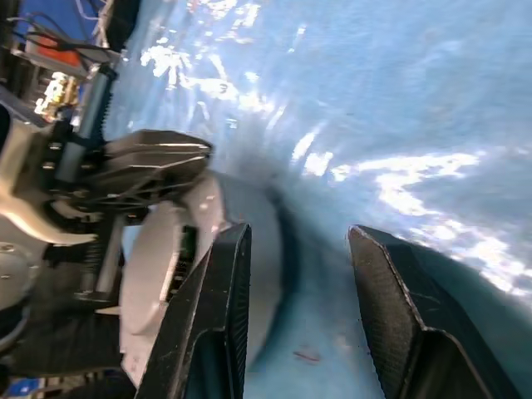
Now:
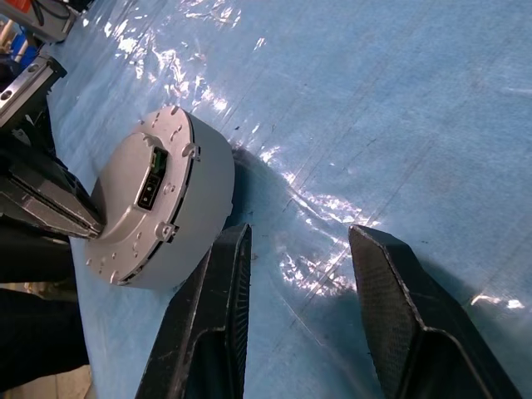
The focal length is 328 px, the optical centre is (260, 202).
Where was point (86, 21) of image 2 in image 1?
[125, 59]
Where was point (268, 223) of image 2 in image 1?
[327, 308]
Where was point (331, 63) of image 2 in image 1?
[379, 81]
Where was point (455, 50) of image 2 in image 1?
out of view
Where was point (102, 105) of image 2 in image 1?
hidden
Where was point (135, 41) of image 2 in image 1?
[166, 75]
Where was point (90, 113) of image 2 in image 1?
hidden
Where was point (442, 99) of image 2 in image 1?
out of view
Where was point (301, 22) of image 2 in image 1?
[331, 29]
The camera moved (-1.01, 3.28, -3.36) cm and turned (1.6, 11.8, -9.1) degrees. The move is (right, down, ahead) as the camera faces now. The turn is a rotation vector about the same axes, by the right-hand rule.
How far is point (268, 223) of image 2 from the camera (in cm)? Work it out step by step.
Same point in image 1: (327, 308)
Lens distortion: small
Corrected for the turn = (327, 308) rotated by (-1.6, -11.8, 9.1) degrees = (241, 320)
Disparity in y = 320 − 223 = 97 px
Pixels from centre = 320 − 202 = 118 px
Depth = (focal length × move down − pixels from centre × move ahead) / disparity = (328 × 3.28 − 118 × (-3.36)) / 97 = (1075.84 − (-396.48)) / 97 = 1472.32 / 97 = 15.2 cm
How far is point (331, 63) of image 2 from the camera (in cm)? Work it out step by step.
Same point in image 1: (379, 81)
Lens distortion: small
Corrected for the turn = (379, 81) rotated by (-1.6, -11.8, 9.1) degrees = (322, 111)
Disparity in y = 111 − 63 = 48 px
Pixels from centre = 111 − 202 = -91 px
Depth = (focal length × move down − pixels from centre × move ahead) / disparity = (328 × 3.28 − (-91) × (-3.36)) / 48 = (1075.84 − 305.76) / 48 = 770.08 / 48 = 16.0 cm
